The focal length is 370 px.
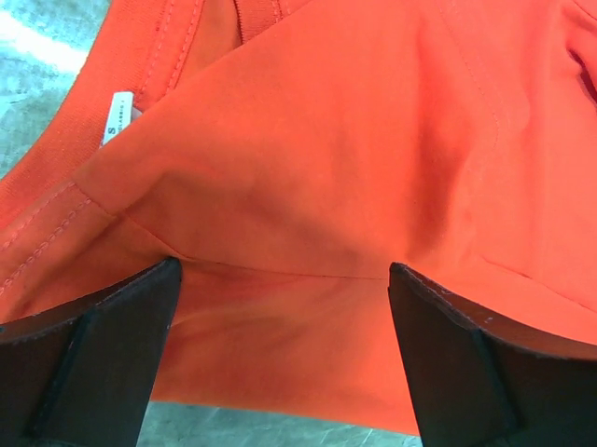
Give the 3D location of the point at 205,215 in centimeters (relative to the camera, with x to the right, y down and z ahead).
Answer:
(-3.8, -0.4, 15.2)

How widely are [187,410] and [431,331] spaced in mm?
129

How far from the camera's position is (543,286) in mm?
271

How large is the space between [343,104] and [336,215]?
0.173 ft

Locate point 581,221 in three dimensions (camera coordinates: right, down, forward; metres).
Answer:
(0.216, -0.004, 0.274)

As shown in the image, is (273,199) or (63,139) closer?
(63,139)

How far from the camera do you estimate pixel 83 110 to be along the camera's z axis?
0.129m

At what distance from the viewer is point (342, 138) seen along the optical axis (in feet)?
0.571

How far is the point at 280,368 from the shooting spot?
18.6 cm

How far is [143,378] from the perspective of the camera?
116mm

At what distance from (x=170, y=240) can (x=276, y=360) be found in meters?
0.083

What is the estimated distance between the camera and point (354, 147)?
0.178 metres

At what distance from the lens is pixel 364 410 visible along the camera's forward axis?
0.214 m

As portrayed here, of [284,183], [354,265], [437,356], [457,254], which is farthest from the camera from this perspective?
[457,254]

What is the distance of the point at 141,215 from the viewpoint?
0.465 feet

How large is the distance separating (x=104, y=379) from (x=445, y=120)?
0.187 metres

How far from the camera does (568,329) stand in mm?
298

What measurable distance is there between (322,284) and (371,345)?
0.053 meters

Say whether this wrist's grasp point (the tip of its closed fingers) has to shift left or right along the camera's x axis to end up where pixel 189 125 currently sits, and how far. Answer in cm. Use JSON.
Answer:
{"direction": "left", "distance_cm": 3.5}

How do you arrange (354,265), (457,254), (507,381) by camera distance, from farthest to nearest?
(457,254) → (354,265) → (507,381)

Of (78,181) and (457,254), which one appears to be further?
(457,254)

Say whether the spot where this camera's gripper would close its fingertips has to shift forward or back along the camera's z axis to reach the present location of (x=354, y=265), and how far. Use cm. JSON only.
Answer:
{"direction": "forward", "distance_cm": 3.9}

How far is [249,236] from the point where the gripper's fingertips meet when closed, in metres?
0.024

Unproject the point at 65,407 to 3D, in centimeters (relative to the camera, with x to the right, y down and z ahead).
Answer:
(-5.0, 3.9, 7.8)

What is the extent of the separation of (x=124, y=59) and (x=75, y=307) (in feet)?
0.295

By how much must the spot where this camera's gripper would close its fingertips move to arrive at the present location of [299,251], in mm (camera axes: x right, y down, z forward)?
(7, -5, 24)

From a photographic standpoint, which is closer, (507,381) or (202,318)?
(507,381)
